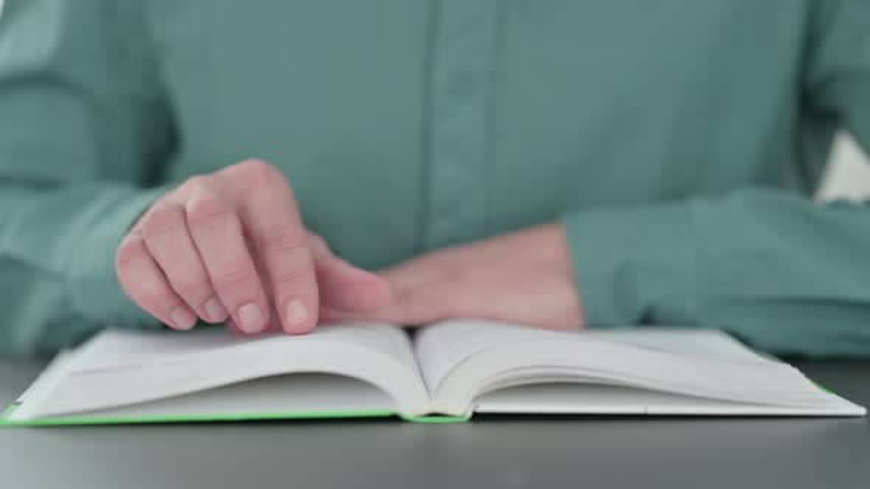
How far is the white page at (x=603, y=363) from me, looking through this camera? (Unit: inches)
19.5 in
